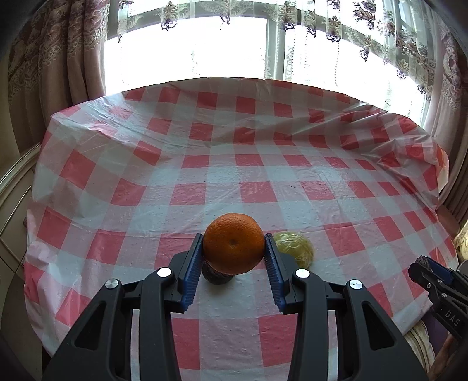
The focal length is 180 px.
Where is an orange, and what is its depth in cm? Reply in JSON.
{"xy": [233, 240], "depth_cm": 10.2}
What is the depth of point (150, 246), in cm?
20.8
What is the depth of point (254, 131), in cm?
46.2
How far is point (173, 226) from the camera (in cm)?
23.8
